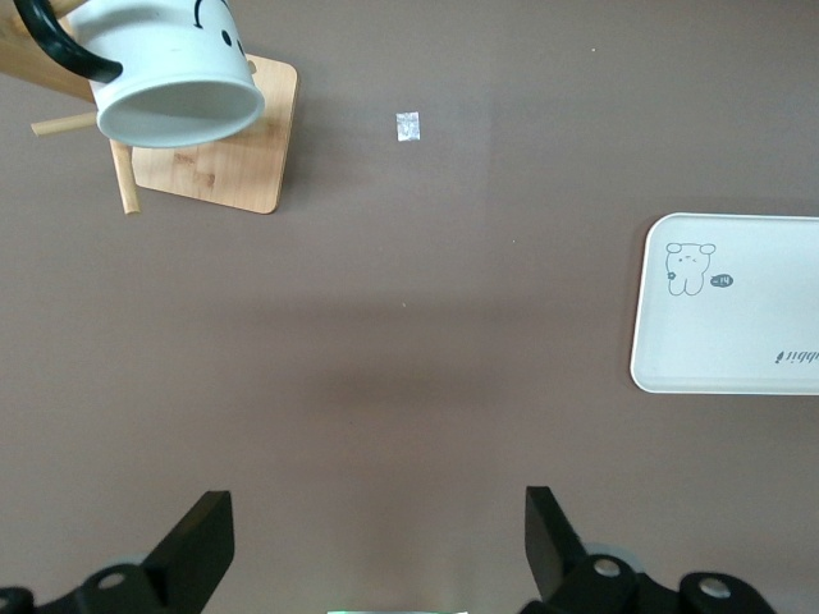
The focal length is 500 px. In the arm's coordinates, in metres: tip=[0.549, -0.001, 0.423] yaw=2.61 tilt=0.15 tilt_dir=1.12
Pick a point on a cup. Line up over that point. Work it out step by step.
Cup: at (163, 63)
Going straight down, the gripper lands at: (400, 281)
Offset right in the picture ≈ -0.115 m
Offset up in the picture ≈ 0.169 m
Picture right, in the arm's axes = (cos(yaw), sin(yaw)) = (cos(2.61), sin(2.61)) = (-0.862, 0.507)
Picture up, in the arm's axes = (-sin(yaw), cos(yaw)) = (-0.507, -0.862)
Move = offset right · picture right + offset up · picture up = -0.115 · (-0.862, 0.507) + 0.169 · (-0.507, -0.862) = (0.013, -0.204) m
Target = tip + move = (0.549, -0.001) + (0.013, -0.204) = (0.562, -0.205) m
Length of the move = √(0.013² + (-0.204)²) = 0.204 m
Lined up before the move (within 0.02 m)? 0.204 ≥ 0.02, so no
